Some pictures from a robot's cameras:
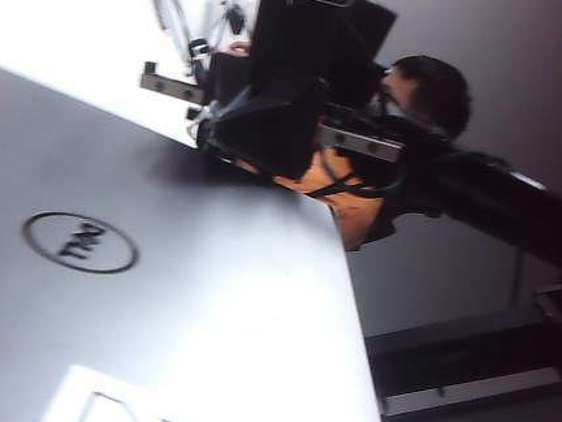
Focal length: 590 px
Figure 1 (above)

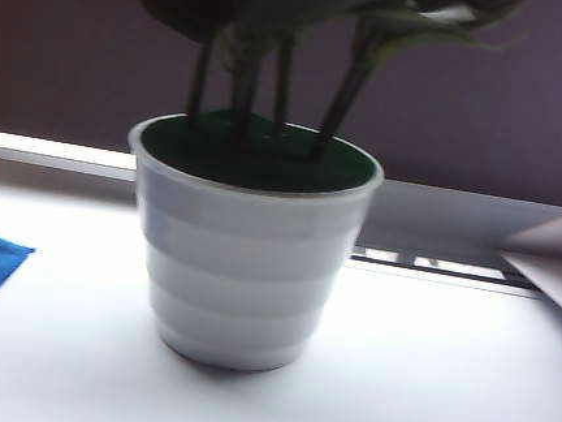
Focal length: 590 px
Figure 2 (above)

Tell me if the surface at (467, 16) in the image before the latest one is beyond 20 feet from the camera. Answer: nope
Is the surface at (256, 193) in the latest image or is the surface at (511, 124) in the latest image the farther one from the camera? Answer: the surface at (511, 124) in the latest image
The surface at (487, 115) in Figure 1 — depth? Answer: 12 feet
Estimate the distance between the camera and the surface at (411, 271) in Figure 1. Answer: 11 feet
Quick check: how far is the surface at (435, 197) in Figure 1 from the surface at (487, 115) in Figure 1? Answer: 12 feet
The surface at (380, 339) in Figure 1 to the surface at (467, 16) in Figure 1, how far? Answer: 11 feet
